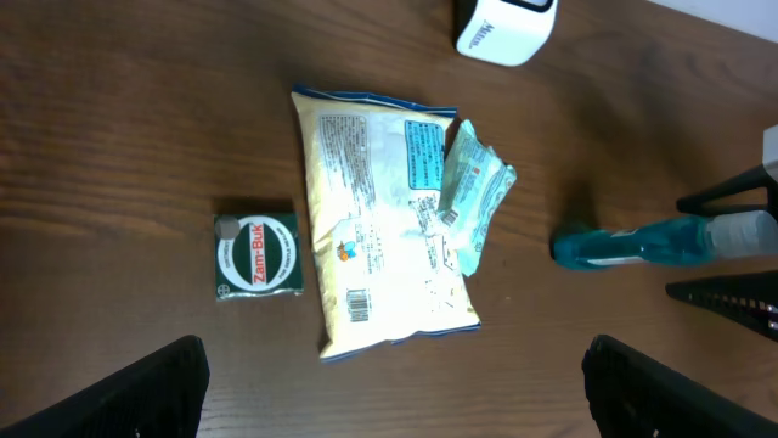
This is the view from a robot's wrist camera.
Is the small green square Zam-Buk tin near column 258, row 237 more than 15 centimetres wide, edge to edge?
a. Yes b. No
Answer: b. No
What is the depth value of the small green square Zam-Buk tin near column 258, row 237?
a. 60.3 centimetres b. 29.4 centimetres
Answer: b. 29.4 centimetres
